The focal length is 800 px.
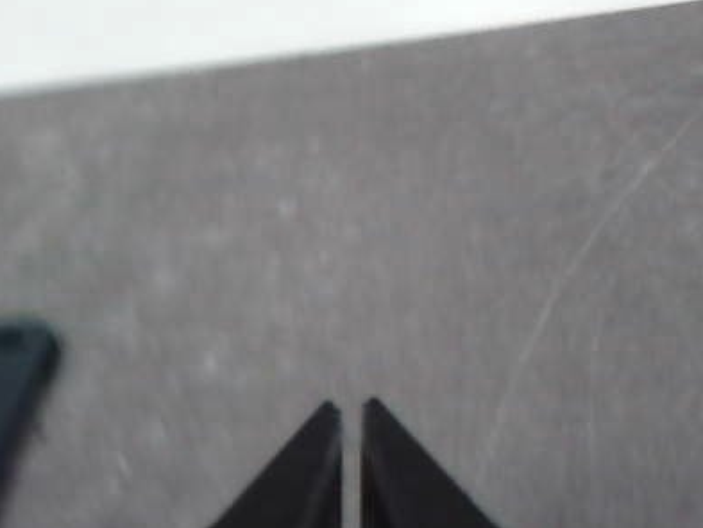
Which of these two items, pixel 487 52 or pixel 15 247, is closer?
pixel 15 247

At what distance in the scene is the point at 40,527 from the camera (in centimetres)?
30.0

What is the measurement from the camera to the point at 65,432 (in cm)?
34.2

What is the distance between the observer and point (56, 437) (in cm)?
33.9

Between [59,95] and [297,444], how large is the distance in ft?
2.212

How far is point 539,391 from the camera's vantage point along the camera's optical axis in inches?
12.87

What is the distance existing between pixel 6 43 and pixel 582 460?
2.043ft

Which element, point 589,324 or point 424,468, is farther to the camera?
point 589,324

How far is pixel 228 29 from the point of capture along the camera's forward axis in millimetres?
700

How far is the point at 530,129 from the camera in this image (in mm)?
531

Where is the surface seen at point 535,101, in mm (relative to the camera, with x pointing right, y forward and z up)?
(131, 570, 116)

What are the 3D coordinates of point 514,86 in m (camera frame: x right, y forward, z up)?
(0.121, 0.597, 0.132)

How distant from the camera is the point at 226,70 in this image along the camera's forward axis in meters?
0.715

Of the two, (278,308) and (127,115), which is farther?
(127,115)

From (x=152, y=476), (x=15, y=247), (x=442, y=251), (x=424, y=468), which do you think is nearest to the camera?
(x=424, y=468)

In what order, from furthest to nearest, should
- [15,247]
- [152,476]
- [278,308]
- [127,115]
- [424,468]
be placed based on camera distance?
[127,115] > [15,247] > [278,308] > [152,476] > [424,468]

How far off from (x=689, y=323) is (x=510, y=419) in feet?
0.318

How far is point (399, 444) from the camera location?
0.348 feet

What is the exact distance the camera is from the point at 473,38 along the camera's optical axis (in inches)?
27.60

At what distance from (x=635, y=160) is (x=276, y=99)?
28.7cm

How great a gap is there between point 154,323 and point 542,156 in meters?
0.255

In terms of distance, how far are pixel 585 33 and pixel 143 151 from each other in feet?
1.233

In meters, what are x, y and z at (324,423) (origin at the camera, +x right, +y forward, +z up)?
(-0.004, 0.115, -0.022)
